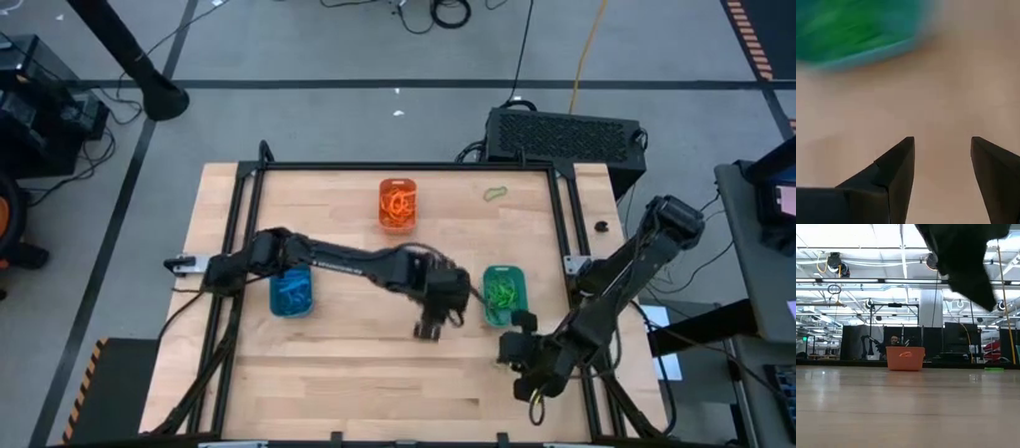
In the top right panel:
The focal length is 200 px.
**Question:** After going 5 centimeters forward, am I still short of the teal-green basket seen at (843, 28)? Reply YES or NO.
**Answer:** YES

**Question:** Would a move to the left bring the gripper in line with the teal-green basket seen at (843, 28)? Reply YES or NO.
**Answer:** YES

